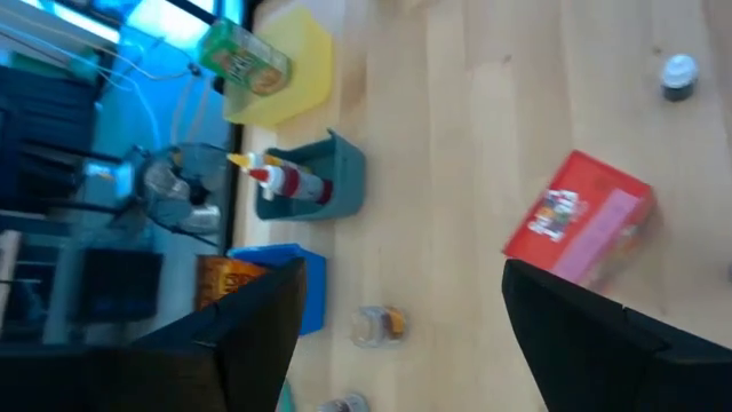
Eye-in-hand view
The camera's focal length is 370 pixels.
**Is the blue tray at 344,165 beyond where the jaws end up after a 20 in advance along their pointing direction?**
Nope.

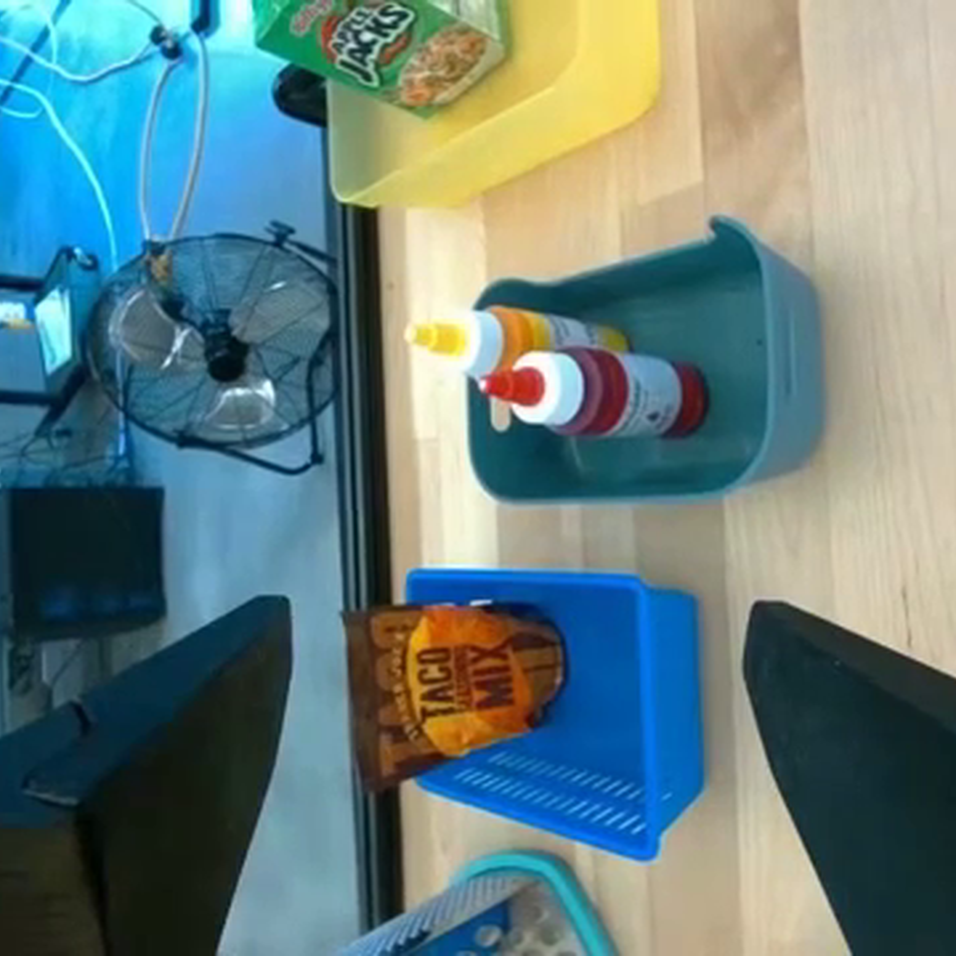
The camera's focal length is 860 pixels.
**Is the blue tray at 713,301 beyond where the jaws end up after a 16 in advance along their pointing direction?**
Nope.

